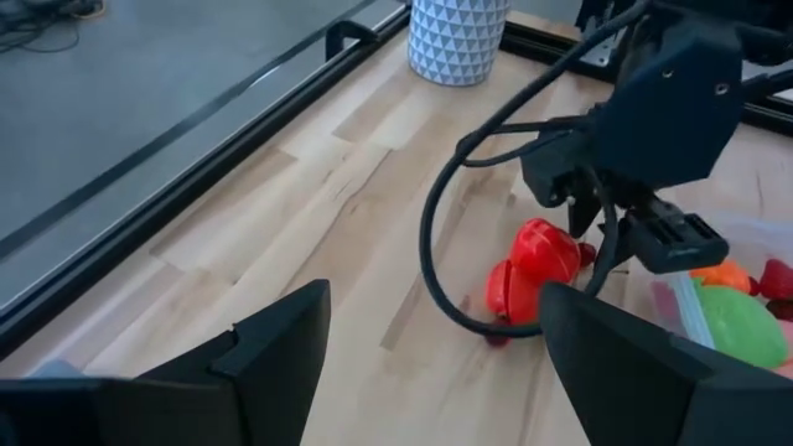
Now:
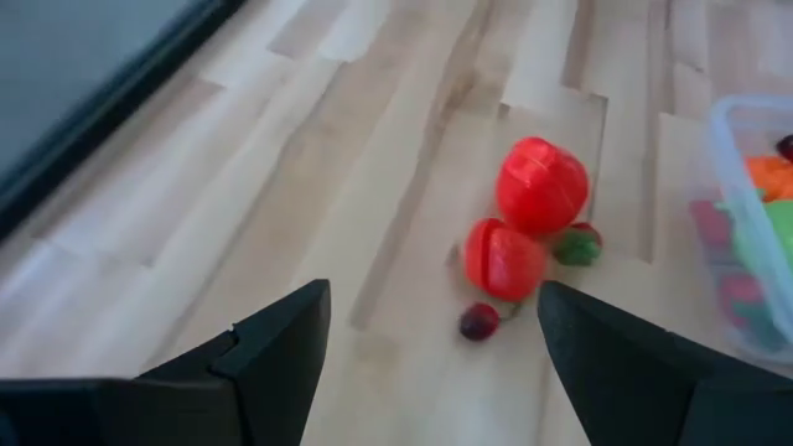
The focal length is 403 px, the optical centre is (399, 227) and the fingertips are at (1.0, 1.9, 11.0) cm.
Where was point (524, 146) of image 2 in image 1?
[532, 224]
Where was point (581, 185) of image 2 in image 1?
[574, 258]
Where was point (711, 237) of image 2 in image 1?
[666, 311]
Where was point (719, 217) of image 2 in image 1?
[672, 296]
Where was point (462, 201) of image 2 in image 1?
[477, 260]
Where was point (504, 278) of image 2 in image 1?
[512, 310]
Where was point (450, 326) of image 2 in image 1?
[465, 345]
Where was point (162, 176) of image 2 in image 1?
[248, 219]
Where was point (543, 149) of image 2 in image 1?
[546, 228]
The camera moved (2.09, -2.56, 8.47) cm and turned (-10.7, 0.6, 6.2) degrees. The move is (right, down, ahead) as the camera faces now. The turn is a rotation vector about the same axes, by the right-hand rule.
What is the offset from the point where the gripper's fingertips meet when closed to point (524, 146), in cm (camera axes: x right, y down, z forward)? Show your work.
Same point in image 1: (532, 224)
Lens distortion: small, but the point shifts too little to triangulate reliably
Estimated depth ≈ 25.4 cm
Right of the camera = (x − centre x) × depth / focal length = (524 − 399) × 25.4 / 403 = 7.9 cm
Down from the camera = (y − centre y) × depth / focal length = (146 − 227) × 25.4 / 403 = -5.1 cm
Offset = (right, down, depth) − fingertips = (7.9, -5.1, 25.4) − (1.0, 1.9, 11.0) = (6.9, -7.0, 14.4) cm
Would closing now pinch that exact spot? no
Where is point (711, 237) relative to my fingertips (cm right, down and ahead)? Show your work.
Same point in image 1: (666, 311)
Lens distortion: small
Corrected for the turn = (666, 311) rotated by (10.7, -0.6, -6.2) degrees = (660, 206)
Disparity in x = 660 − 711 = -51 px
Pixels from centre = 660 − 399 = 261 px
Depth = (focal length × move right − pixels from centre × move ahead) / disparity = (403 × 2.09 − 261 × 8.47) / (-51) = (842.27 − 2210.67) / (-51) = -1368.4 / (-51) = 26.8 cm
Right of the camera ≈ 21.1 cm
Down from the camera ≈ 0.7 cm
Offset = (right, down, depth) − fingertips = (21.1, 0.7, 26.8) − (1.0, 1.9, 11.0) = (20.1, -1.2, 15.8) cm
Would closing now pinch that exact spot? no
